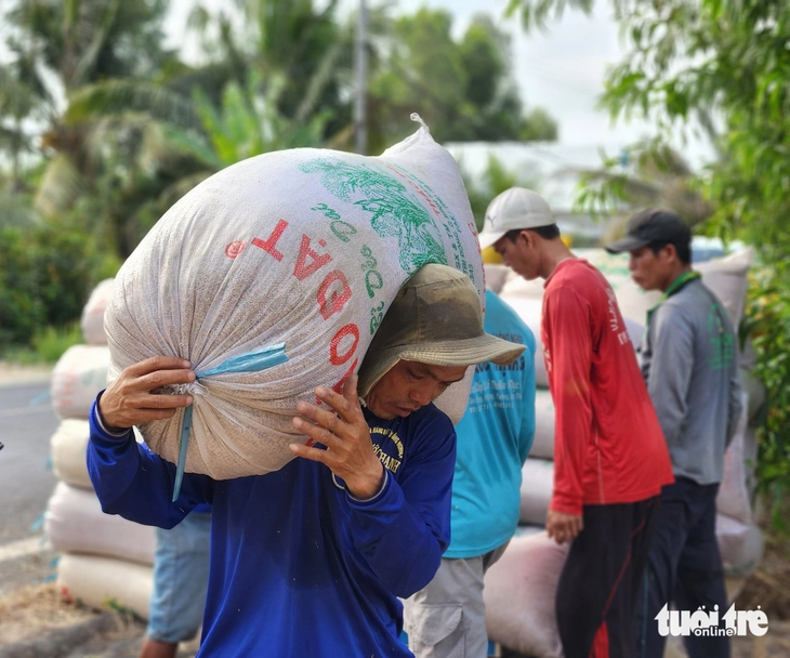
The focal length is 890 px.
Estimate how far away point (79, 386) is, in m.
3.902
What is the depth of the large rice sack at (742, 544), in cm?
383.4
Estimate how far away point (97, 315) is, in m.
3.848
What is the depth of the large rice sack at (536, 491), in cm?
361.7
